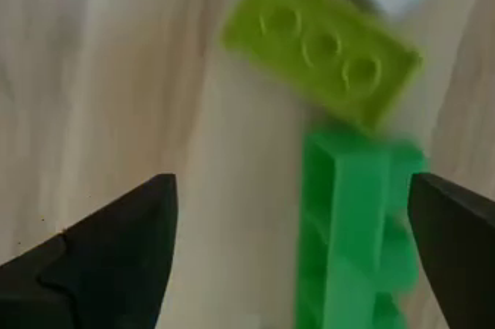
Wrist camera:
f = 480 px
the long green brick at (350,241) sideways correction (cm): 2.0 to the right
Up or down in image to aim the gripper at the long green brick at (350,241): down
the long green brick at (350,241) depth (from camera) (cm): 15.4
